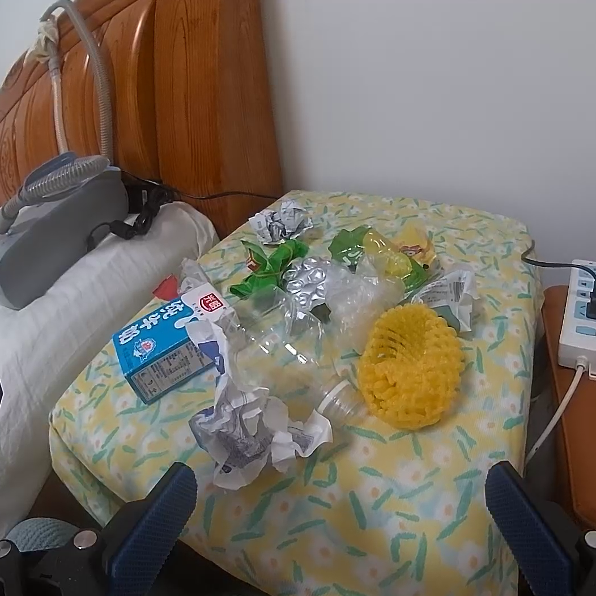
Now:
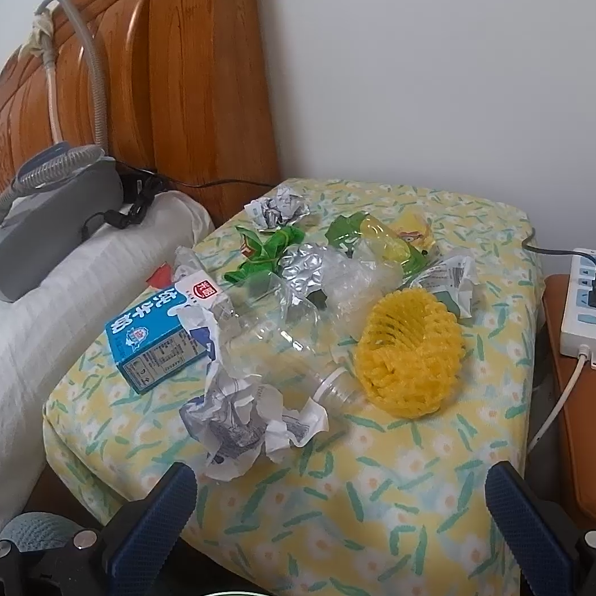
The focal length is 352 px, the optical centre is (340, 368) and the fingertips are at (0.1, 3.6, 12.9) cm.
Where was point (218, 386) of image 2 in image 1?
[227, 398]
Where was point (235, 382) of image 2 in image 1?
[244, 395]
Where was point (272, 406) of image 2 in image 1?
[277, 418]
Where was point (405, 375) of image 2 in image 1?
[406, 388]
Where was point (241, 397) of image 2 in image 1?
[249, 409]
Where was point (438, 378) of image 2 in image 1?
[438, 391]
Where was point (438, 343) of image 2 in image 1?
[438, 357]
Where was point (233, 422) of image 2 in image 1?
[241, 433]
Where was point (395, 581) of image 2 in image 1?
[396, 587]
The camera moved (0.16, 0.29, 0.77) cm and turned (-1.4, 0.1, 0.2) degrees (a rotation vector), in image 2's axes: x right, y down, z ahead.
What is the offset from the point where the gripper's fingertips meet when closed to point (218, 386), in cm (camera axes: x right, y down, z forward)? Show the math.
Match in image 1: (227, 398)
Lens distortion: small
With the camera's turn undone = (227, 398) rotated by (1.4, -0.1, -0.2) degrees = (227, 390)
Shift in x = 227 - 218 = 9 px, too small to triangulate
Estimated depth ≈ 16.9 cm
Right of the camera ≈ -6.1 cm
Down from the camera ≈ 0.9 cm
From the fingertips = (right, down, depth) - fingertips = (-6.1, 0.9, 16.9) - (0.1, 3.6, 12.9) = (-6.2, -2.7, 4.0) cm
Would closing now pinch that exact spot? no
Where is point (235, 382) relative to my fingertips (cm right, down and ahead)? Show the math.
Match in image 1: (244, 395)
Lens distortion: small
With the camera's turn undone = (244, 395) rotated by (1.4, -0.1, -0.2) degrees = (244, 387)
Shift in x = 244 - 235 = 9 px, too small to triangulate
Estimated depth ≈ 17.3 cm
Right of the camera = (x - centre x) * depth / focal length = (235 - 340) * 17.3 / 352 = -5.2 cm
Down from the camera = (y - centre y) * depth / focal length = (382 - 368) * 17.3 / 352 = 0.7 cm
From the fingertips = (right, down, depth) - fingertips = (-5.2, 0.7, 17.3) - (0.1, 3.6, 12.9) = (-5.3, -2.9, 4.4) cm
Would closing now pinch that exact spot? no
